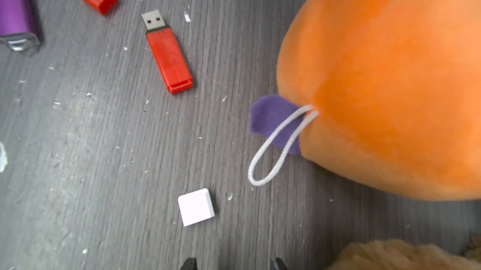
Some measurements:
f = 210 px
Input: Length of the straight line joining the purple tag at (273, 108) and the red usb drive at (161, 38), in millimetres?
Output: 90 millimetres
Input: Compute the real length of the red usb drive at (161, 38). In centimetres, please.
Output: 5.6 centimetres
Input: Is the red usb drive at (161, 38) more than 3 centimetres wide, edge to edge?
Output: no
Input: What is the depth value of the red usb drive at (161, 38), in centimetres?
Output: 13.4 centimetres
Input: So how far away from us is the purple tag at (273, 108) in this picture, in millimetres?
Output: 98 millimetres
